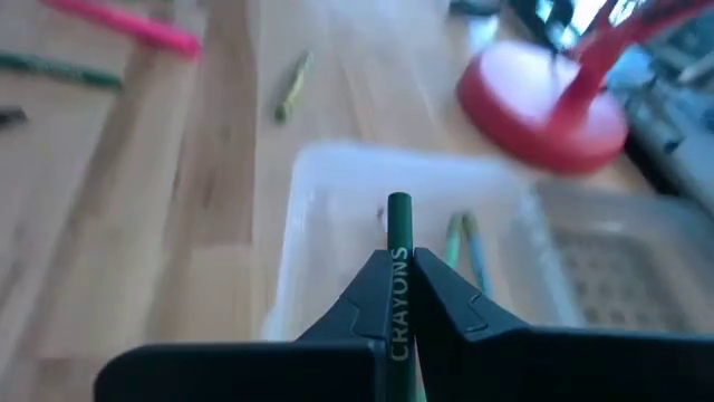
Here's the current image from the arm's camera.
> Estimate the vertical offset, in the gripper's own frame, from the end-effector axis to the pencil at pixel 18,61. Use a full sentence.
Aligning the fingers with the pencil at pixel 18,61, as seen in the wrist camera, takes a vertical move of 2.4 inches up.
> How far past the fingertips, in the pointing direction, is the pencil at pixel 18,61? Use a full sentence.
Depth-wise, along the approach, the pencil at pixel 18,61 lies in front of the fingers by 5.8 inches.
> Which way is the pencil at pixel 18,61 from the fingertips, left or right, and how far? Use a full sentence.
The left/right gap between the gripper fingers and the pencil at pixel 18,61 measures 9.0 inches left.
